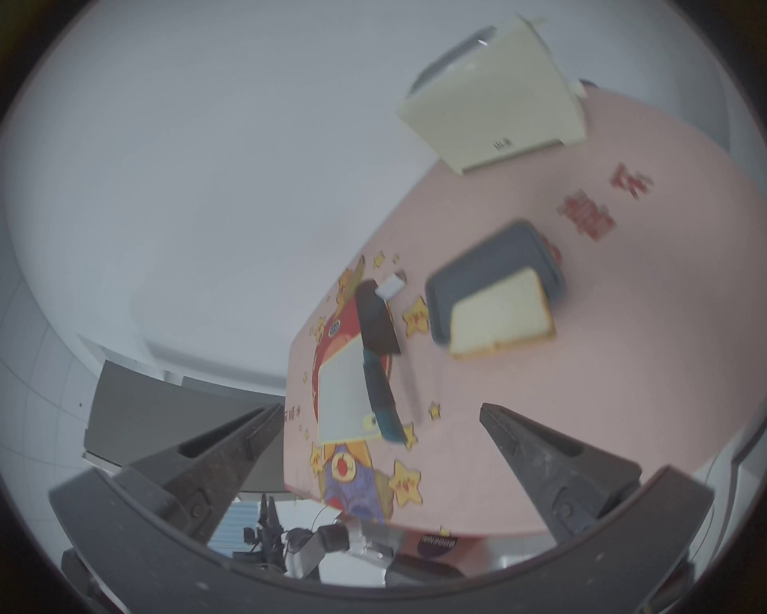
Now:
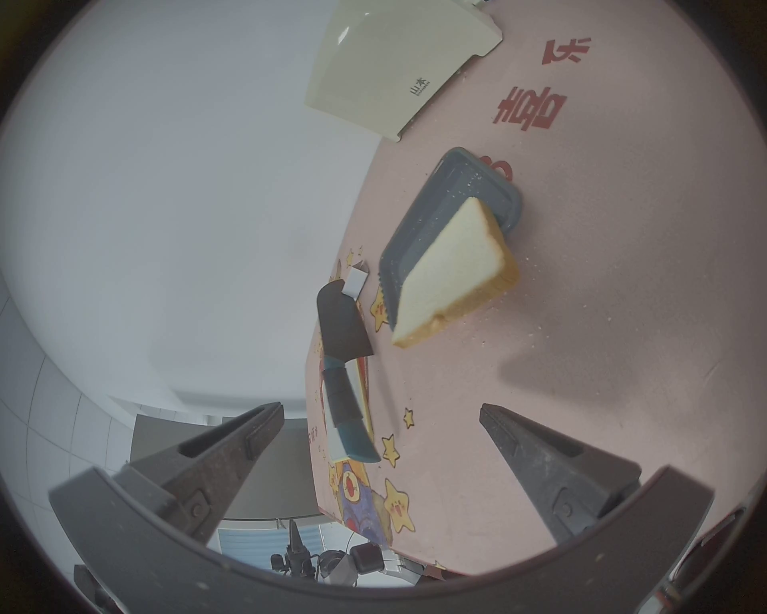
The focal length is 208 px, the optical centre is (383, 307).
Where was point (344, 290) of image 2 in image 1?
[377, 292]
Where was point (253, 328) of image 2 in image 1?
[253, 298]
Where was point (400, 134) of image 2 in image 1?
[465, 171]
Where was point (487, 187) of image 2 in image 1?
[540, 262]
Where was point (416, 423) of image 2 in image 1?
[442, 415]
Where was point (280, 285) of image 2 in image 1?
[296, 263]
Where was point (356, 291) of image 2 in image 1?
[389, 295]
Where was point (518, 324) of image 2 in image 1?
[539, 360]
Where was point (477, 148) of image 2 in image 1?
[539, 226]
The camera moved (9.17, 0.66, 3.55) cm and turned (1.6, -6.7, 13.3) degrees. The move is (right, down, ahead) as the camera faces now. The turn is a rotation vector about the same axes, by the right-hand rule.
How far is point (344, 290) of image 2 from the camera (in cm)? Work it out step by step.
Match in image 1: (377, 292)
Lens distortion: small
With the camera's turn undone = (377, 292) rotated by (-1.6, 6.7, -13.3) degrees = (399, 297)
Parallax in x = 399 - 344 = 55 px
Pixels from centre = 399 - 383 = 16 px
Depth = (focal length × move right - pixels from centre × move ahead) / parallax = (208 × 9.17 - 16 × 3.55) / 55 = (1907.36 - 56.8) / 55 = 1850.56 / 55 = 33.6 cm
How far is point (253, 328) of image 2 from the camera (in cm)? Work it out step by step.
Match in image 1: (253, 298)
Lens distortion: too large to triangulate
Depth by eye ≈ 65.4 cm
